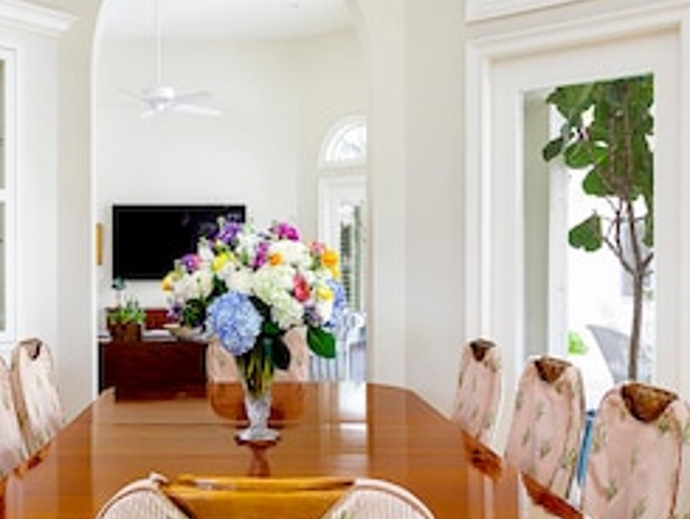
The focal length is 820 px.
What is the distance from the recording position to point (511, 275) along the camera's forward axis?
3.98 m

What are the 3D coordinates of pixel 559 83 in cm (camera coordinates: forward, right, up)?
(384, 92, 78)

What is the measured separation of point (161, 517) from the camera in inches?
37.9

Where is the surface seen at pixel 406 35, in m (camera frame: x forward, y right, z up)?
(4.18, 0.28, 1.11)

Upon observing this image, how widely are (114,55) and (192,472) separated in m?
7.12

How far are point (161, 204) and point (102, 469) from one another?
6515 millimetres

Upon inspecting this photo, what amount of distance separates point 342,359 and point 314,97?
2.67 metres

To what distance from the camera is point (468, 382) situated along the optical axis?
9.24 feet

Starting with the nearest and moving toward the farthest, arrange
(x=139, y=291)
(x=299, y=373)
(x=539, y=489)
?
(x=539, y=489)
(x=299, y=373)
(x=139, y=291)

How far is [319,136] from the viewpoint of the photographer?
8297 millimetres

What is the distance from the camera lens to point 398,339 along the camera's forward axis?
165 inches

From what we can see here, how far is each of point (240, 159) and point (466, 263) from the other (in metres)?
4.74

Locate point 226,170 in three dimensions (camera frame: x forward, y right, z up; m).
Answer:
(8.28, -1.24, 0.90)

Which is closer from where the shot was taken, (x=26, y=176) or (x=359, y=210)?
(x=26, y=176)

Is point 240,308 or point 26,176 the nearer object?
point 240,308

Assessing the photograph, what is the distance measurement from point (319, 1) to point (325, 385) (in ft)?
15.4

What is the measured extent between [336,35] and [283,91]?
0.77 metres

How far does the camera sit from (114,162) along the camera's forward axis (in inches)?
319

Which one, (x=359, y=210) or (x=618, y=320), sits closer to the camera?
(x=618, y=320)

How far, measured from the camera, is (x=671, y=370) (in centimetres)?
358

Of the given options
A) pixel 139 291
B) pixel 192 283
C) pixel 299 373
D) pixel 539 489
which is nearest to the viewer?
pixel 539 489

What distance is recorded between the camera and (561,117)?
3860mm

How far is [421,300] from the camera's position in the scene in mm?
4139
